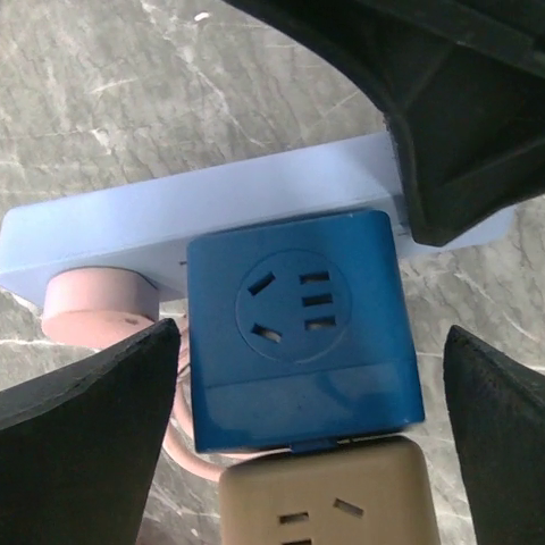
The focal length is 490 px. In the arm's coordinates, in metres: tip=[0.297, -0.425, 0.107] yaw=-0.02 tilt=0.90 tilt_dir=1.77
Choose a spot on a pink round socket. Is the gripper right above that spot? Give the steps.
Pink round socket: at (100, 309)
Where the gripper would land: (311, 333)
Error right in the picture ≈ -0.064 m
Error up in the picture ≈ 0.006 m
Picture right, in the arm's axes = (cos(yaw), sin(yaw)) = (cos(-0.02), sin(-0.02)) = (1.000, -0.020)
Picture up, in the arm's axes = (-sin(yaw), cos(yaw)) = (0.020, 1.000)
Move = error right × picture right + error up × picture up = -0.064 × (1.000, -0.020) + 0.006 × (0.020, 1.000) = (-0.064, 0.007) m
New position = tip + move = (0.297, -0.425) + (-0.064, 0.007) = (0.233, -0.418) m
Distance to move = √((-0.064)² + 0.007²) = 0.064 m
Lined up (within 0.02 m)? 0.064 ≥ 0.02, so no
